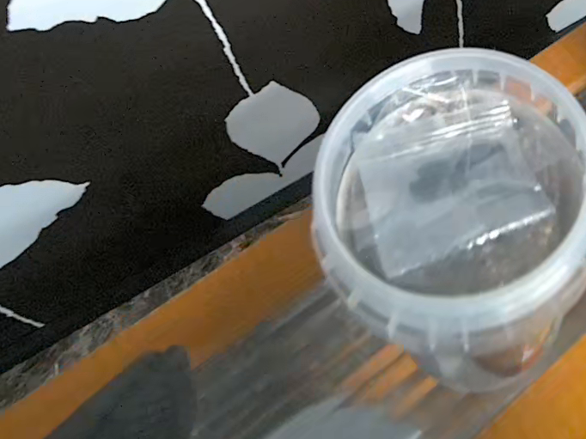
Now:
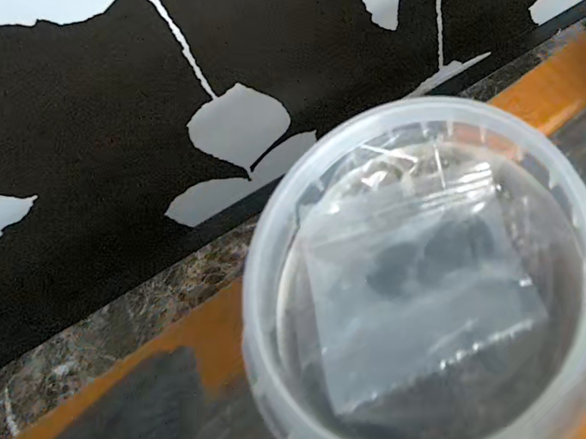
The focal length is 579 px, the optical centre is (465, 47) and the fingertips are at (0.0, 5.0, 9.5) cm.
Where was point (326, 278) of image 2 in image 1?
[376, 186]
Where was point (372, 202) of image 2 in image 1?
[411, 131]
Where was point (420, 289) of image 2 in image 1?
[452, 193]
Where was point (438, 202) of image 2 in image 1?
[465, 131]
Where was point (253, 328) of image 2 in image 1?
[322, 221]
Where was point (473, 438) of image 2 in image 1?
[492, 286]
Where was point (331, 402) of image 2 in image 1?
[383, 270]
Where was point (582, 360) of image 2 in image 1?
[579, 239]
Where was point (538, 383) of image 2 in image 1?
[543, 253]
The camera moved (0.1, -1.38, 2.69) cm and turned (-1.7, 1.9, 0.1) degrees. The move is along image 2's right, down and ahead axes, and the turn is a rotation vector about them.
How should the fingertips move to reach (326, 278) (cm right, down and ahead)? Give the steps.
Same point in image 1: (376, 186)
Lens distortion: small
Without the rotation = (376, 186) rotated by (1.7, -1.9, -0.1) degrees = (357, 169)
Disparity in y = 169 - 278 = -109 px
Pixels from centre = 169 - 47 = 122 px
Depth = (focal length * move down - pixels from centre * move ahead) / disparity = (579 * (-1.38) - 122 * 2.69) / (-109) = (-799.02 - 328.18) / (-109) = -1127.2 / (-109) = 10.3 cm
Right of the camera ~ -2.5 cm
Down from the camera ~ 3.9 cm
Offset = (right, down, depth) - fingertips = (-2.5, 3.9, 10.3) - (0.0, 5.0, 9.5) = (-2.5, -1.1, 0.8) cm
Between the fingers? maybe
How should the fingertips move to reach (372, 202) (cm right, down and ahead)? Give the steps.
Same point in image 1: (411, 131)
Lens distortion: small
Without the rotation = (411, 131) rotated by (1.7, -1.9, -0.1) degrees = (392, 114)
Disparity in y = 114 - 202 = -88 px
Pixels from centre = 114 - 47 = 67 px
Depth = (focal length * move down - pixels from centre * move ahead) / disparity = (579 * (-1.38) - 67 * 2.69) / (-88) = (-799.02 - 180.23) / (-88) = -979.25 / (-88) = 11.1 cm
Right of the camera ~ -1.8 cm
Down from the camera ~ 2.8 cm
Offset = (right, down, depth) - fingertips = (-1.8, 2.8, 11.1) - (0.0, 5.0, 9.5) = (-1.8, -2.2, 1.6) cm
Between the fingers? no
